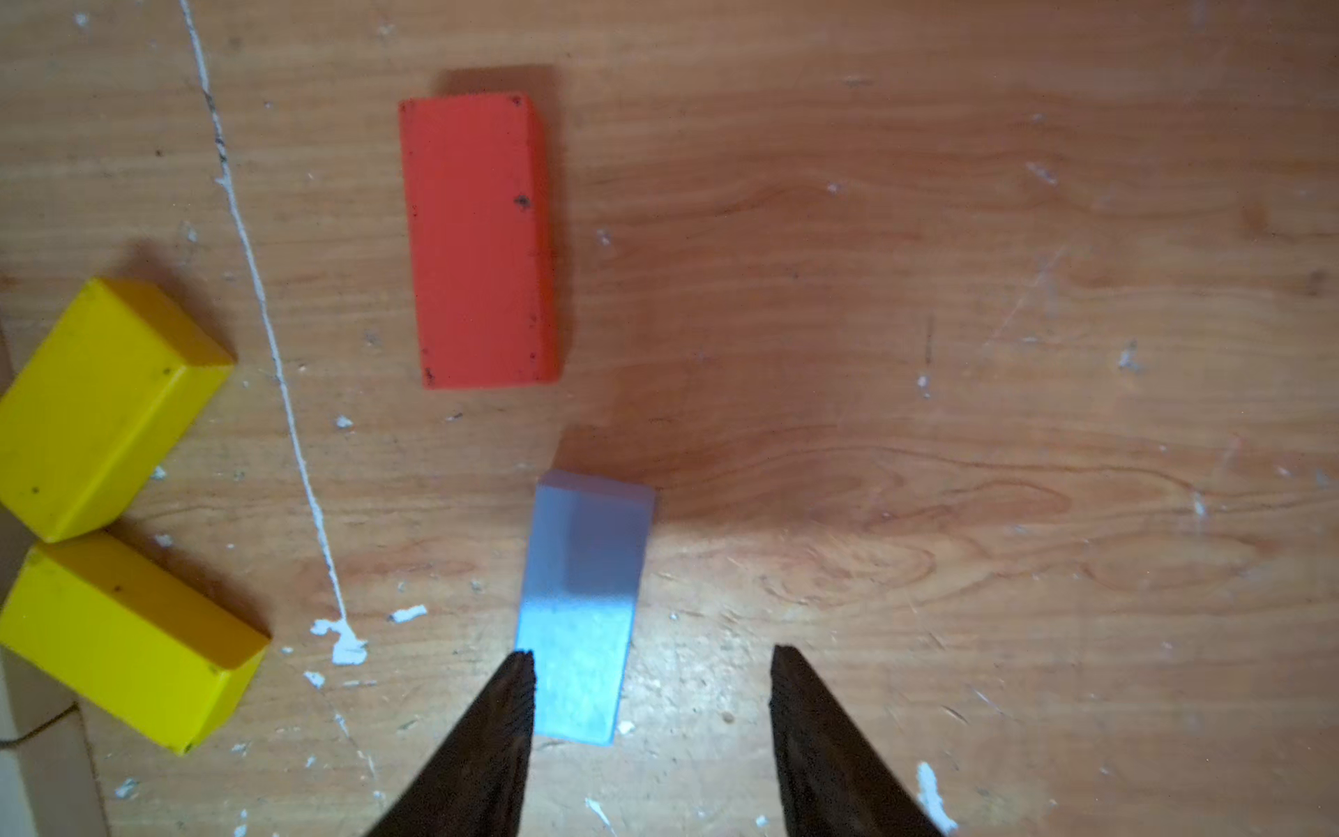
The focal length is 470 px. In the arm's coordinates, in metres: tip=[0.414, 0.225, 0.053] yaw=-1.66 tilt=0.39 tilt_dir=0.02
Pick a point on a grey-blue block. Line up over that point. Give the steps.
Grey-blue block: at (593, 513)
Spot straight below the gripper: (663, 592)
Gap right in the image ≈ -0.016 m
Gap up in the image ≈ 0.026 m
Image right, in the arm's axes = (cos(yaw), sin(yaw)) = (cos(-1.66), sin(-1.66)) = (-0.089, -0.996)
Image up, in the arm's axes = (-sin(yaw), cos(yaw)) = (0.996, -0.089)
Move = gap right * image right + gap up * image up = -0.016 * (-0.089, -0.996) + 0.026 * (0.996, -0.089) = (0.027, 0.014) m
Goal = tip + move = (0.414, 0.225) + (0.027, 0.014) = (0.441, 0.239) m
Distance to move = sqrt(0.027^2 + 0.014^2) = 0.030 m
Already lined up (within 0.02 m)? 0.030 >= 0.02, so no
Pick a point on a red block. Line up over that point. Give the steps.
Red block: at (471, 141)
Spot straight below the gripper: (663, 592)
Gap right in the image ≈ -0.043 m
Gap up in the image ≈ 0.105 m
Image right, in the arm's axes = (cos(yaw), sin(yaw)) = (cos(-1.66), sin(-1.66)) = (-0.089, -0.996)
Image up, in the arm's axes = (-sin(yaw), cos(yaw)) = (0.996, -0.089)
Move = gap right * image right + gap up * image up = -0.043 * (-0.089, -0.996) + 0.105 * (0.996, -0.089) = (0.108, 0.033) m
Goal = tip + move = (0.414, 0.225) + (0.108, 0.033) = (0.522, 0.258) m
Distance to move = sqrt(0.108^2 + 0.033^2) = 0.113 m
Already lined up (within 0.02 m)? 0.113 >= 0.02, so no
